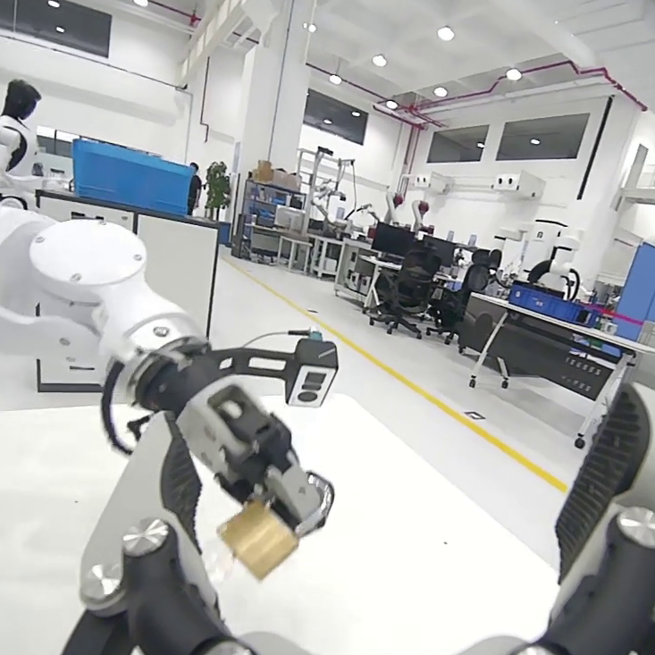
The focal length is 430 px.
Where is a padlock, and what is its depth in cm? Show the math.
Position in the image: (256, 542)
Opposite edges: (235, 515), (282, 562)
Span in the image = √((282 − 235)² + (562 − 515)²) = 66 px
Real span ≈ 4.5 cm
Depth = focal length × real span / span in the image = 430 × 4.5 / 66 = 29.3 cm
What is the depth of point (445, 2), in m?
4.157
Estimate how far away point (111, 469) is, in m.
0.500
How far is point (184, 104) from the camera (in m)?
6.006
